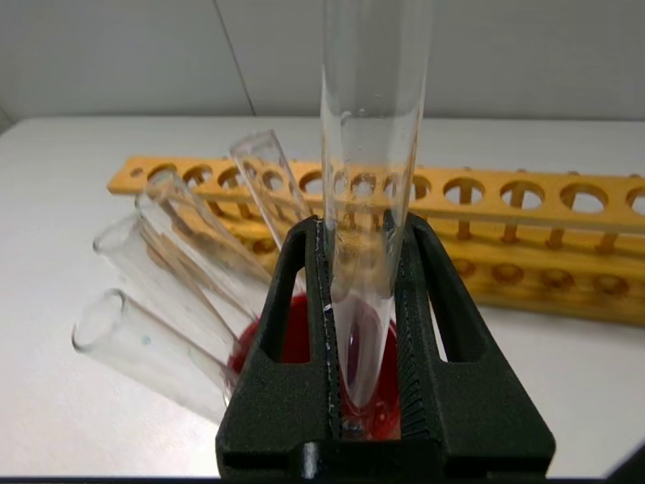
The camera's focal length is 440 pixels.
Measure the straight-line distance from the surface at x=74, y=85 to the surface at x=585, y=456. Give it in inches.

Approx. 25.7 in.

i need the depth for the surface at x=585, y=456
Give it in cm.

Approx. 22.1 cm.

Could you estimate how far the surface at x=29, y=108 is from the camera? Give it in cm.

Approx. 62.3 cm.

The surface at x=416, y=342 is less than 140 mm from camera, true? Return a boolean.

True

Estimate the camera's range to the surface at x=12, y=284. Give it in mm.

Approx. 389 mm.

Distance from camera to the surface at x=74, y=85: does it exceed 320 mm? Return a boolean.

True

